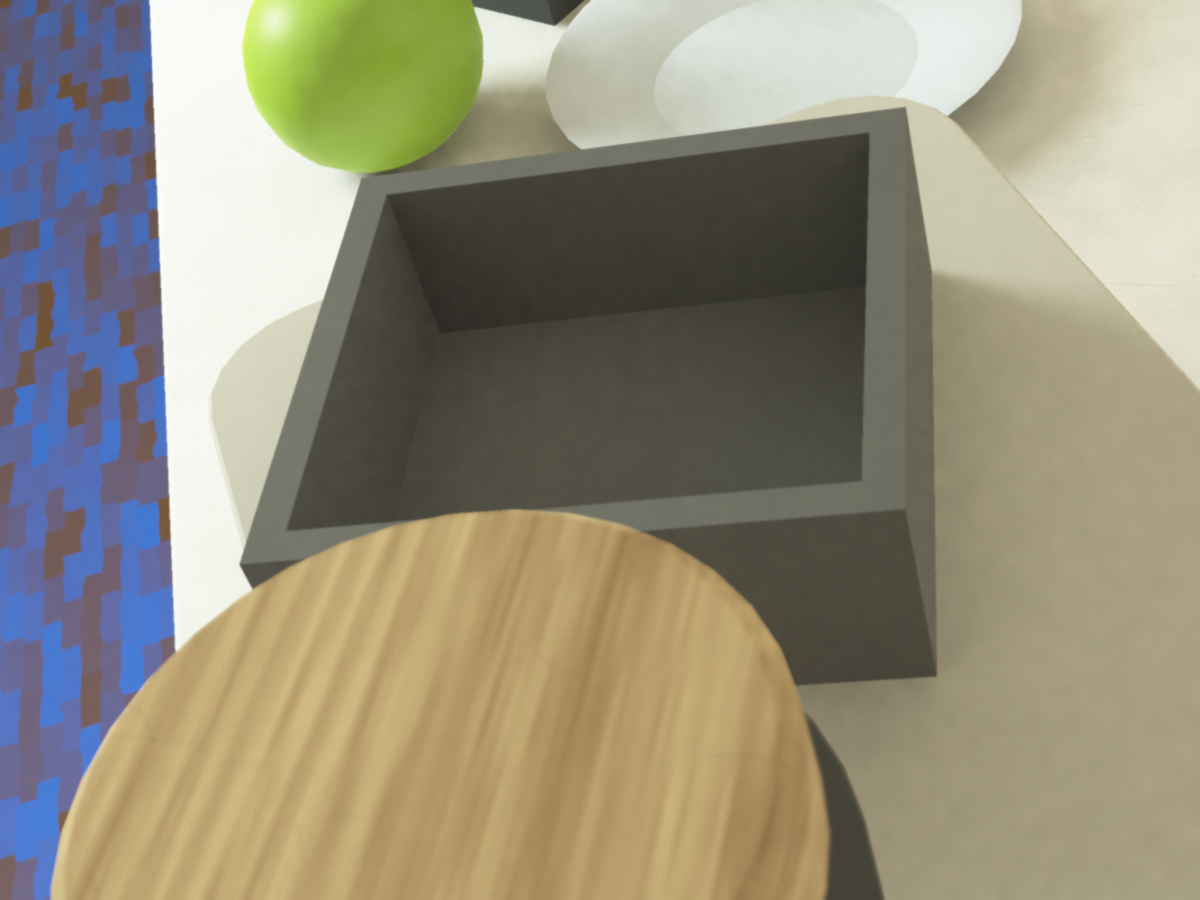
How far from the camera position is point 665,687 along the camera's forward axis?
16.2 centimetres

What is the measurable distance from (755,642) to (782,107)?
0.54 metres

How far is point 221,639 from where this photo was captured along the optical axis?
0.585 ft

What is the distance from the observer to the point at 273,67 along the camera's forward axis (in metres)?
0.67

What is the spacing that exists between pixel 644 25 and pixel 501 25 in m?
0.07

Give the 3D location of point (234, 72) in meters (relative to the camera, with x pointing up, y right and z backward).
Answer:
(0.150, -0.145, -0.793)

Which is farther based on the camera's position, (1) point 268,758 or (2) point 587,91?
(2) point 587,91

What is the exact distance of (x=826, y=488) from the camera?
0.28 meters

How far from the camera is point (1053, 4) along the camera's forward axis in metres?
0.69

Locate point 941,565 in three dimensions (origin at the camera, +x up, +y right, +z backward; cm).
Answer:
(-1.8, 5.4, -31.3)

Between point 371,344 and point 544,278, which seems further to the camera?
point 544,278

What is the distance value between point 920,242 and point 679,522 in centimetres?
8.9

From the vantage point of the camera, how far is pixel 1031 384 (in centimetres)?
33.7

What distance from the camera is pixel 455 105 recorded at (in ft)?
2.25

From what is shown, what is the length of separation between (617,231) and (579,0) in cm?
42.9

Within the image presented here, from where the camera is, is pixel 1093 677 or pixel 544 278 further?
pixel 544 278

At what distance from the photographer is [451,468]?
0.35 m
